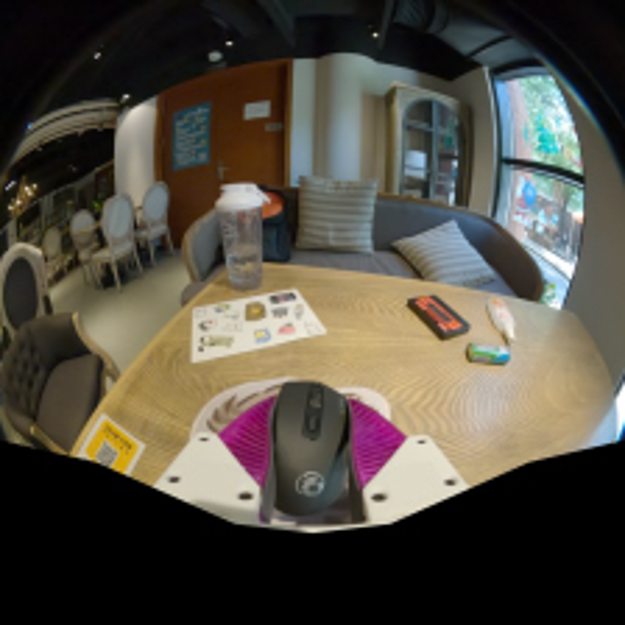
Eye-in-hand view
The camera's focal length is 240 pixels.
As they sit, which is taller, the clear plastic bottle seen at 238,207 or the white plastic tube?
the clear plastic bottle
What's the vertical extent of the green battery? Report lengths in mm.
~21 millimetres
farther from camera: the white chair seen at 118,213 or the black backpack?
the white chair
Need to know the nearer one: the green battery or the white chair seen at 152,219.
the green battery
